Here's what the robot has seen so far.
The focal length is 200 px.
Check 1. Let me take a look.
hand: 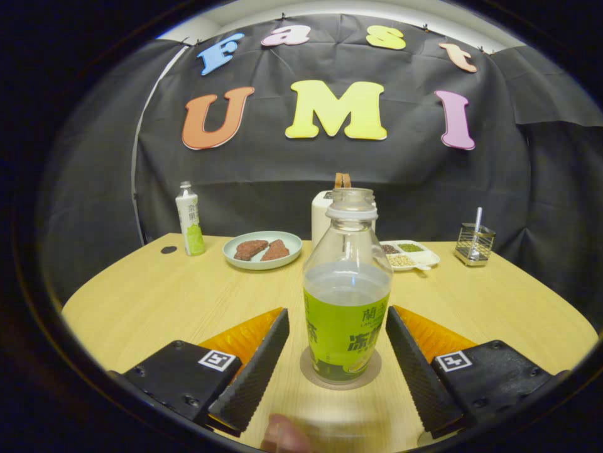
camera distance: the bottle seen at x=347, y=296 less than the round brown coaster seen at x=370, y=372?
Yes.
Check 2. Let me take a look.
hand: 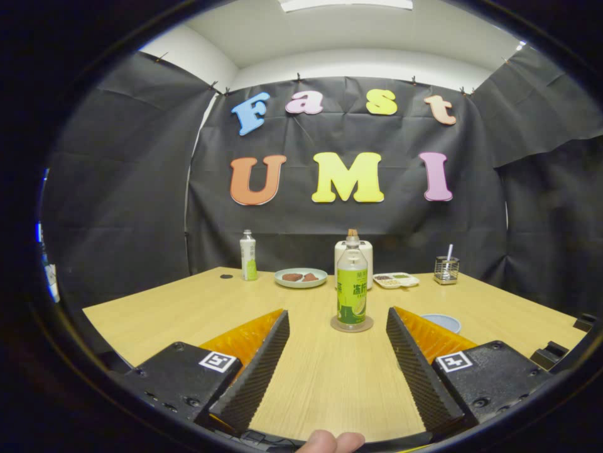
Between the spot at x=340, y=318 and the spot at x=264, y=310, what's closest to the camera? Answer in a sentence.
That's the spot at x=340, y=318.
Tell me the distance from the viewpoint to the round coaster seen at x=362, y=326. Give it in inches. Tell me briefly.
Approximately 13.1 in.
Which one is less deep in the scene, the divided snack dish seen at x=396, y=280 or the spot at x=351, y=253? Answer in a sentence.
The spot at x=351, y=253 is closest.
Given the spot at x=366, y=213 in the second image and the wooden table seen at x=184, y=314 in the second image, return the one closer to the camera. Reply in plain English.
Closer: the wooden table seen at x=184, y=314 in the second image
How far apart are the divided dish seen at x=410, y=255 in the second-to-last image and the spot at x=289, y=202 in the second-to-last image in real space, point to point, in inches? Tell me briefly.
Somewhere around 15.9 in.
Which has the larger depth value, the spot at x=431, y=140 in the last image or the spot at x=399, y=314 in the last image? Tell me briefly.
Looks like the spot at x=431, y=140 in the last image.
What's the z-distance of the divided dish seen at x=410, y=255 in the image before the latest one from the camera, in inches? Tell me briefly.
Estimated at 16.8 in.
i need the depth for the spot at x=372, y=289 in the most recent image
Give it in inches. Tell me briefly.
22.9 in, roughly.
